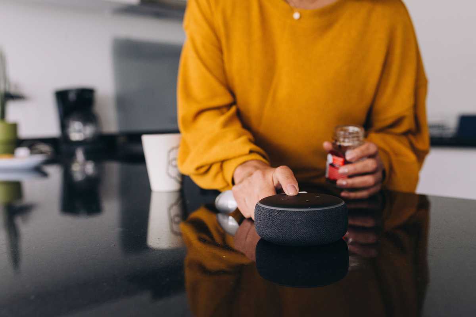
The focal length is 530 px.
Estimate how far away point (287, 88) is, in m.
0.996
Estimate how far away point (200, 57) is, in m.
0.968
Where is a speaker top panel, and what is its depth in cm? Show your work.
Pixel: (301, 202)
Opposite edges: (258, 202), (343, 201)
Size in pixels = sqrt((343 - 258)^2 + (202 - 201)^2) = 85 px
Physical size ≈ 9.2 cm
Depth = focal length * physical size / size in pixels = 530 * 9.2 / 85 = 57.4 cm
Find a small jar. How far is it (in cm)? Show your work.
Pixel: (340, 149)
Opposite edges: (328, 179), (354, 125)
Size in pixels = sqrt((354 - 328)^2 + (179 - 125)^2) = 60 px
Physical size ≈ 10.3 cm
Depth = focal length * physical size / size in pixels = 530 * 10.3 / 60 = 91.0 cm
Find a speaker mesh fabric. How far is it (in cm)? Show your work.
Pixel: (301, 226)
Opposite edges: (254, 224), (347, 226)
Size in pixels = sqrt((347 - 254)^2 + (226 - 224)^2) = 93 px
Physical size ≈ 9.6 cm
Depth = focal length * physical size / size in pixels = 530 * 9.6 / 93 = 54.7 cm
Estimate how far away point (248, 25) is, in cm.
98.7
